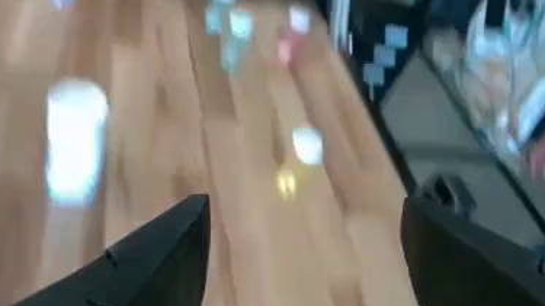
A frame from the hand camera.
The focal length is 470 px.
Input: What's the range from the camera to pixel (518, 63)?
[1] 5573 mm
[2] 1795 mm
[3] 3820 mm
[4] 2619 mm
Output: [4]
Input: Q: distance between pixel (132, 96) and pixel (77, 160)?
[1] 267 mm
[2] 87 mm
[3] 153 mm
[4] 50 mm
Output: [3]
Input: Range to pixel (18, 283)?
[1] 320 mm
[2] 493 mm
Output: [1]
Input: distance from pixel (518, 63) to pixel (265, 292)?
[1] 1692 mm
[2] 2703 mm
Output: [2]
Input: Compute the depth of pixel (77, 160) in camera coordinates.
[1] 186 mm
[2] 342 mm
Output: [2]
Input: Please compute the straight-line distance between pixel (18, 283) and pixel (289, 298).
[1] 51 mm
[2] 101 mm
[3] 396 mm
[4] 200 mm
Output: [4]
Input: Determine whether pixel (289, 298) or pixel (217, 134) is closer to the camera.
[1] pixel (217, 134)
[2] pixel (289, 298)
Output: [2]
